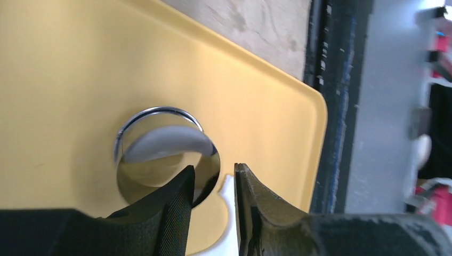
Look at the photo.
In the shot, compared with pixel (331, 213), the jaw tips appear higher.
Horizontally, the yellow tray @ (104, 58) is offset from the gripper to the left.
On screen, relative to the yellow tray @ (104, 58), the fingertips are lower.
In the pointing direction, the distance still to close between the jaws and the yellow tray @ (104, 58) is 4.2 cm.
